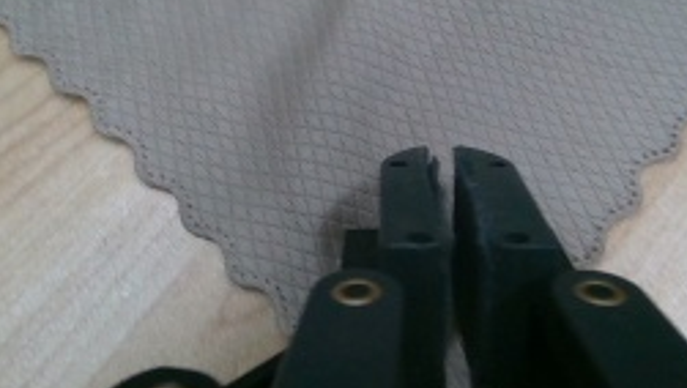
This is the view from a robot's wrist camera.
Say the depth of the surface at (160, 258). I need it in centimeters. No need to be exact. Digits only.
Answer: 11
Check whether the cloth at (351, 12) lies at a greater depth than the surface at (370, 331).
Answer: yes
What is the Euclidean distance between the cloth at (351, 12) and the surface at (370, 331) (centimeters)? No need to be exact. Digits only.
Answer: 8
